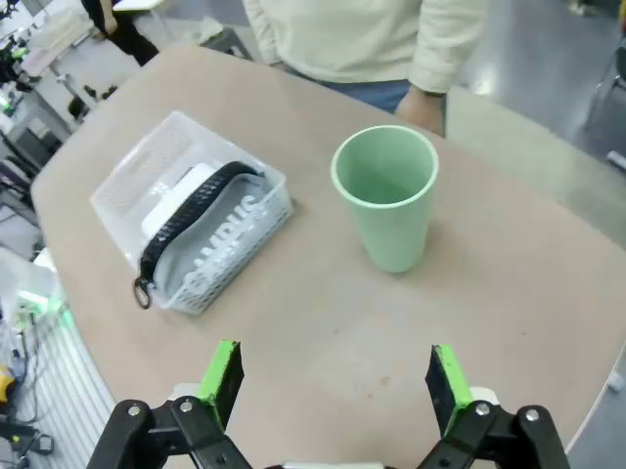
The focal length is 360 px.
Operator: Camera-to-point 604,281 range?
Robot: Its depth is about 274 millimeters.
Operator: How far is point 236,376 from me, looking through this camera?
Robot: It's 131 millimeters away.
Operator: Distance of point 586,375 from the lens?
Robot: Maybe 247 millimeters.
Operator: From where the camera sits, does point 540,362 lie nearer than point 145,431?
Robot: Nope
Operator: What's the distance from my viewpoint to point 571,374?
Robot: I'd estimate 254 millimeters.
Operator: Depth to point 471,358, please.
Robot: About 291 millimeters from the camera.
